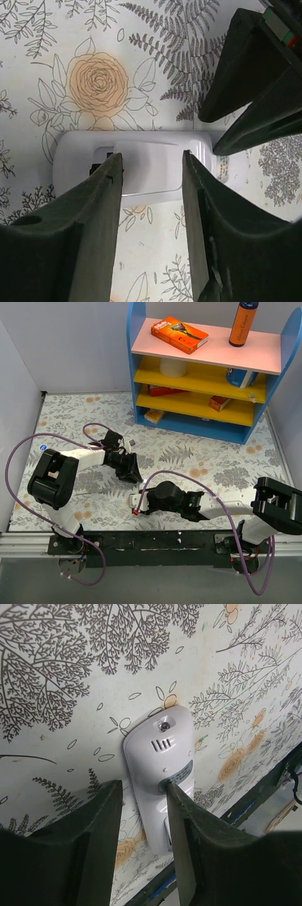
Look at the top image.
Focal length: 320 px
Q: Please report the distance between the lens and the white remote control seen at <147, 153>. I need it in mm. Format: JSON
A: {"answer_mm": 197}
